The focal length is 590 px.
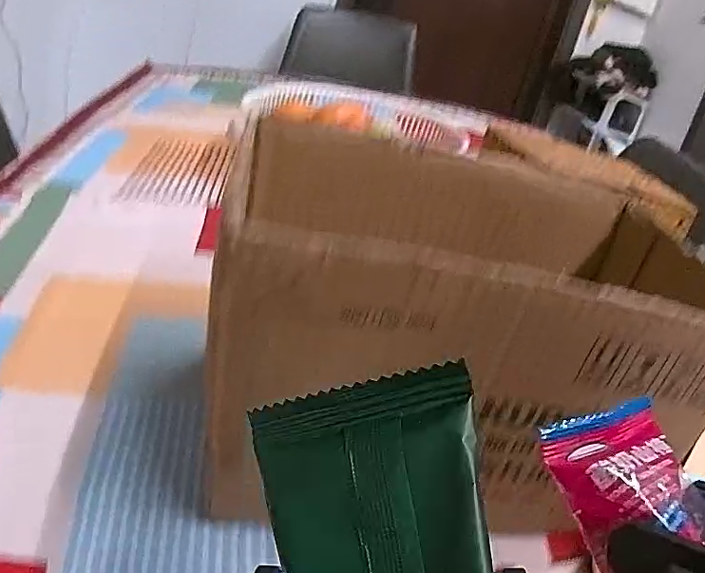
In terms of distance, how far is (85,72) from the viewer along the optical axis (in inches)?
71.75

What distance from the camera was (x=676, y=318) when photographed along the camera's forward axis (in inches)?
7.90

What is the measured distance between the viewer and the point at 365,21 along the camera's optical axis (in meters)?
1.673

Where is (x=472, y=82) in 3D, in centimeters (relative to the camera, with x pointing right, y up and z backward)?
(50.4, 92.6, -245.2)

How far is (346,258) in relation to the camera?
18.2 centimetres

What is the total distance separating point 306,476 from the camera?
0.115 meters

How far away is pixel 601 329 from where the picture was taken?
20.1 cm

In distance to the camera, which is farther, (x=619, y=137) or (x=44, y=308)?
(x=619, y=137)

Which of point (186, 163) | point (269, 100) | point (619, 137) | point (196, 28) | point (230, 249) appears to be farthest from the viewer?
point (619, 137)

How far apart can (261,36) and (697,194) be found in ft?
4.928

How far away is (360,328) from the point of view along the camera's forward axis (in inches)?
7.73

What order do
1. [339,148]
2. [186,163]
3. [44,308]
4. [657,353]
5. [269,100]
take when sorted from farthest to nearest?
[269,100] → [186,163] → [44,308] → [339,148] → [657,353]

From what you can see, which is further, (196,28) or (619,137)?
(619,137)

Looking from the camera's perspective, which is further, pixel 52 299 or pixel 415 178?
pixel 52 299

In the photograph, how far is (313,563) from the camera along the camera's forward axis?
0.359 ft

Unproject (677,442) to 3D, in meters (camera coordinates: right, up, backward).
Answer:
(0.155, -0.067, -0.240)

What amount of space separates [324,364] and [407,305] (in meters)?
0.036

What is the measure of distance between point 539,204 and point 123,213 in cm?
36.1

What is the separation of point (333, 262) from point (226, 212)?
40 millimetres

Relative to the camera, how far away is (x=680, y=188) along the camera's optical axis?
2.816ft

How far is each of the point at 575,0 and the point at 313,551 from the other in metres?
2.523

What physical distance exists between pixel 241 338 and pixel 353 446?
89 millimetres

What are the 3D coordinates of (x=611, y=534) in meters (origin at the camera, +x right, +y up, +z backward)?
(0.071, -0.065, -0.138)
